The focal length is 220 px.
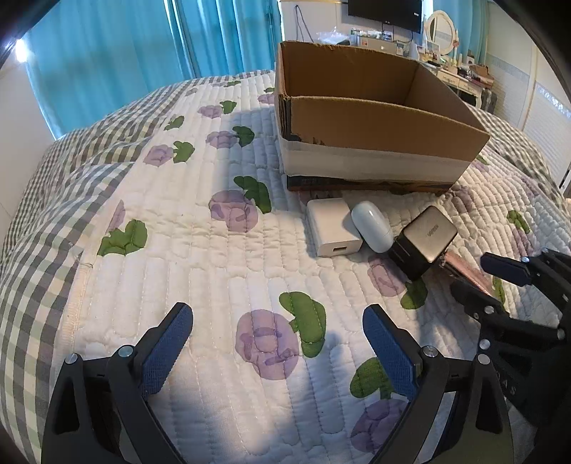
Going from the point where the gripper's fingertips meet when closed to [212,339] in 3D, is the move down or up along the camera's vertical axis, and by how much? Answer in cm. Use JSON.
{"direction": "down", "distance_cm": 2.1}

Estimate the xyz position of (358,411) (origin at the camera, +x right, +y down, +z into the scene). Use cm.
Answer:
(4.8, 9.9, 9.5)

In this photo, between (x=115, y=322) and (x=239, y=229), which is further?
(x=239, y=229)

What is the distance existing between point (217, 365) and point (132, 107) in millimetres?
480

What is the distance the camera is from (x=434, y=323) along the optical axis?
0.138 meters

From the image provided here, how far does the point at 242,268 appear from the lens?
0.520 ft

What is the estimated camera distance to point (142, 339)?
0.071 m

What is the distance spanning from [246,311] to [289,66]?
0.299 meters

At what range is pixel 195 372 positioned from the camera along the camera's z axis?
99 millimetres

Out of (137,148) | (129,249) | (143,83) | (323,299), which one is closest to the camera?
(129,249)

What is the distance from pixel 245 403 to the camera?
9.7 cm

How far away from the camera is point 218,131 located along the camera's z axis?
249 millimetres

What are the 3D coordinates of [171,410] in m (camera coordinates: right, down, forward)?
(-0.056, 0.088, 0.082)

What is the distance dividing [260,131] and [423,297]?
10.31 inches

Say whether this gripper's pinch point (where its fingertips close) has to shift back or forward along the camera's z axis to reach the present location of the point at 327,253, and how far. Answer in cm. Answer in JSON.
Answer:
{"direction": "forward", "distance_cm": 4.8}

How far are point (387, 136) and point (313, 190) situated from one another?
0.095m

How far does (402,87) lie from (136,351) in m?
0.415

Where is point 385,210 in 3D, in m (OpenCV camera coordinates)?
(0.112, -0.035, 0.206)

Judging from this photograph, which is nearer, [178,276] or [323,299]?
[178,276]

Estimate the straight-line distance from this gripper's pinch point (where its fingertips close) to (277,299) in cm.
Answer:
1.8

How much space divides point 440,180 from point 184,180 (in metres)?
0.268

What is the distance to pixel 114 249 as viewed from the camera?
11.1 cm

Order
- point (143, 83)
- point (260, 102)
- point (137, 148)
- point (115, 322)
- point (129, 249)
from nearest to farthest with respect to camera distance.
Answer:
1. point (115, 322)
2. point (129, 249)
3. point (137, 148)
4. point (260, 102)
5. point (143, 83)

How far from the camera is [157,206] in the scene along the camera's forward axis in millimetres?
153

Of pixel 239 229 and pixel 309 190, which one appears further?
pixel 309 190

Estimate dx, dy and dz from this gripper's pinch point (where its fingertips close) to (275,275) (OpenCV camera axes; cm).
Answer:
(-0.1, -1.1, 3.2)

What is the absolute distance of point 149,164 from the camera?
181 millimetres
